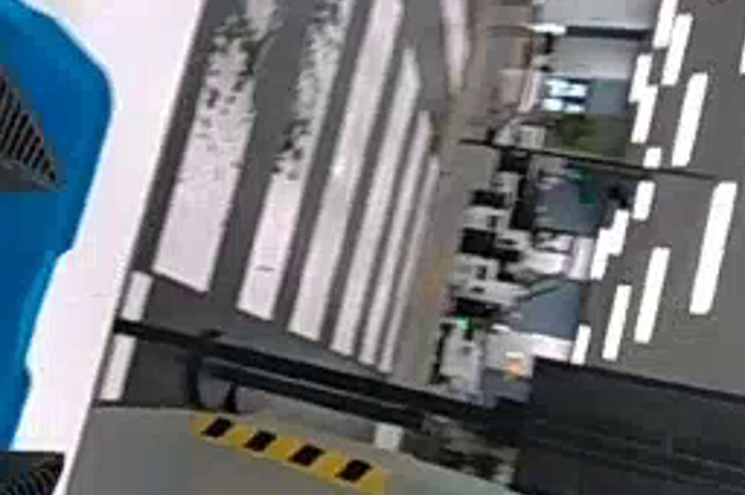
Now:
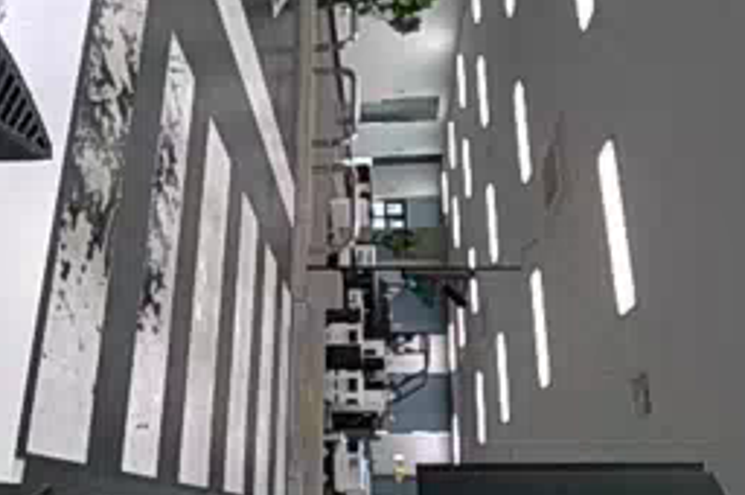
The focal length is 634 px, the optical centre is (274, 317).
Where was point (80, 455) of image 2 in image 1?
[201, 284]
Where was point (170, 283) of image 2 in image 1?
[315, 131]
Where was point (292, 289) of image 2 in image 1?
[440, 161]
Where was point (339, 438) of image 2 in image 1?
[456, 323]
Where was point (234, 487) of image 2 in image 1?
[342, 347]
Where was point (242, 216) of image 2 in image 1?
[401, 72]
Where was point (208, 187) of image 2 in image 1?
[371, 33]
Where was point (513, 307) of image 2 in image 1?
[688, 220]
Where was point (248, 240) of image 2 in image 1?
[403, 99]
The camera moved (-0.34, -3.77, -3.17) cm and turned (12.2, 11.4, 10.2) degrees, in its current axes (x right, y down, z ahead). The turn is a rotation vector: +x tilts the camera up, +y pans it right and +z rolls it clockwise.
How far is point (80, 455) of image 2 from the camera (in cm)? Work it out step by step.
Same point in image 1: (201, 284)
Lens distortion: small
With the camera's turn undone = (201, 284) rotated by (-12.2, -11.4, -10.2) degrees = (74, 447)
Disparity in y = 447 - 455 = -8 px, too small to triangulate
Depth ≈ 228.1 cm
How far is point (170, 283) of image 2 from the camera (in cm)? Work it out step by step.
Same point in image 1: (315, 131)
Lens distortion: small
With the camera's turn undone = (315, 131) rotated by (-12.2, -11.4, -10.2) degrees = (168, 276)
Disparity in y = 276 - 283 = -7 px, too small to triangulate
Depth ≈ 321.1 cm
